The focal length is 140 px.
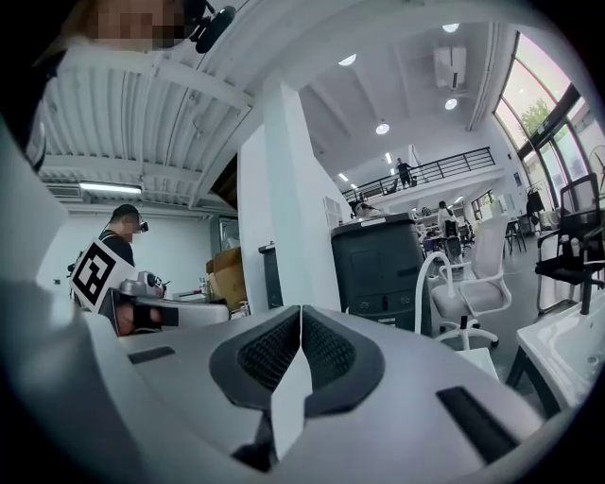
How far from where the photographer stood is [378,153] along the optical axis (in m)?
4.610

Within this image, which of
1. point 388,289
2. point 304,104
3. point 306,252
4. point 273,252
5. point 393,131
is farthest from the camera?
point 393,131

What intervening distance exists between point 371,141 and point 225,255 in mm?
6015

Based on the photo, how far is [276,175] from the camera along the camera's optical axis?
722 mm

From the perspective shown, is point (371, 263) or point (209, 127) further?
point (209, 127)

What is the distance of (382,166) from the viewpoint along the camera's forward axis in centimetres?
498.6

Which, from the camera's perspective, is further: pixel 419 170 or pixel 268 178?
pixel 419 170

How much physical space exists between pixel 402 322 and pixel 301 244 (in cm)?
70.8

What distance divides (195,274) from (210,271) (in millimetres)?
2298

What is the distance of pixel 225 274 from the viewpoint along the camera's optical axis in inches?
53.37

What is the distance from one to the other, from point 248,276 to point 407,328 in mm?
1333

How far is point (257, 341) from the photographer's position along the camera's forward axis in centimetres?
6.2

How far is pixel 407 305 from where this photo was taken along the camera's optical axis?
0.631 m

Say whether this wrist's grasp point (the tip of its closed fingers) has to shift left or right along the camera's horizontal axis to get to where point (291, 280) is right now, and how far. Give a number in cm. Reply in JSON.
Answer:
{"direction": "left", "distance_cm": 5.1}

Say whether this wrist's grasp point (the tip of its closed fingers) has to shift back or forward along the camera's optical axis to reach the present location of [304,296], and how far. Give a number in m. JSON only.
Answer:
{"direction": "forward", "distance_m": 0.503}

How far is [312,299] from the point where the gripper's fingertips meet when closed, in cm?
52.6

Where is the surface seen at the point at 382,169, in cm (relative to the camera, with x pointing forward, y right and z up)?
(504.0, 316.7, 275.4)

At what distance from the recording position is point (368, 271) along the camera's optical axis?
731 mm

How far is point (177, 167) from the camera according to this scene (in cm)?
175.8

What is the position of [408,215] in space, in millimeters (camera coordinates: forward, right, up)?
(640, 543, 118)

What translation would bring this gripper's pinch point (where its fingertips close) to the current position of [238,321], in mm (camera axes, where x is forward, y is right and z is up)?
(-29, -34, 0)

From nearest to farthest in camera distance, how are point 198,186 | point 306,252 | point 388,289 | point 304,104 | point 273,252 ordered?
point 306,252, point 388,289, point 273,252, point 198,186, point 304,104

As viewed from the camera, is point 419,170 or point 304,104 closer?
point 304,104

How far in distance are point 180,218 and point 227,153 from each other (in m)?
2.647

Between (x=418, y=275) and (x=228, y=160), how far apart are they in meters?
2.350

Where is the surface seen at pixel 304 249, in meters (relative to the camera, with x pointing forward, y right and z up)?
(0.611, 0.004, -0.048)

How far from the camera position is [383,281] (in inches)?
27.33
